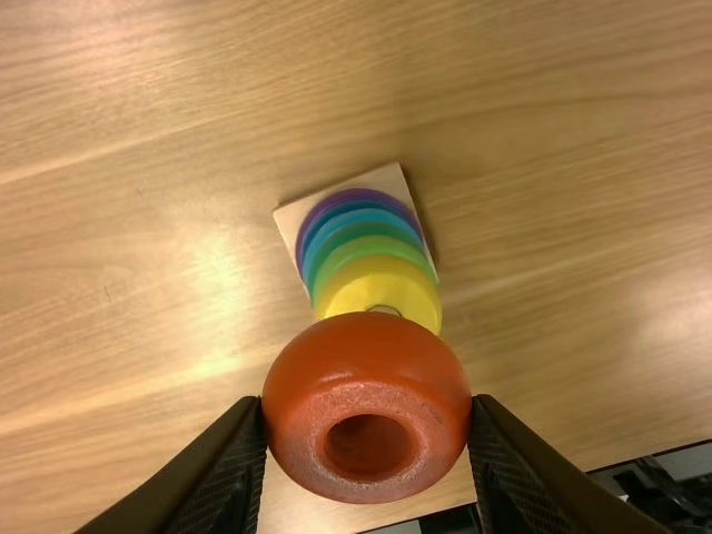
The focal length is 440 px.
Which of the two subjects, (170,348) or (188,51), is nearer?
(188,51)

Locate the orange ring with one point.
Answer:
(367,356)

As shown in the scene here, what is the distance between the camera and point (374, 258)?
0.179m

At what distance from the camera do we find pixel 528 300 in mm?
319

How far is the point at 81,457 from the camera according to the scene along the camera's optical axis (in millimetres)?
329

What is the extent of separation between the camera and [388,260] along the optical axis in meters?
0.178

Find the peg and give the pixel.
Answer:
(384, 310)

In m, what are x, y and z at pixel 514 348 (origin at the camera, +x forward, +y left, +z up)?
(0.329, -0.117, -0.064)

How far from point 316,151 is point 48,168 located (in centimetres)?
16.9

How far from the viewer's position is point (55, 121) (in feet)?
0.864

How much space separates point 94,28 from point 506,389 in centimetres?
36.8

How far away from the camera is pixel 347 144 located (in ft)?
0.916

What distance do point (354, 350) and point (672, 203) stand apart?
320 millimetres

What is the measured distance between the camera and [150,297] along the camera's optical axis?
0.298 metres

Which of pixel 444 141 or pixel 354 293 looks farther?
pixel 444 141

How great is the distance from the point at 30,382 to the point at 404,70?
337 mm

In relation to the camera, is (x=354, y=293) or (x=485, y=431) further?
(x=354, y=293)

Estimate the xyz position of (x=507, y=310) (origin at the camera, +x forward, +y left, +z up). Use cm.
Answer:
(31.9, -10.9, -3.4)

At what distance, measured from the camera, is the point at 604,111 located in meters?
0.284

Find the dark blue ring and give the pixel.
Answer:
(358, 205)
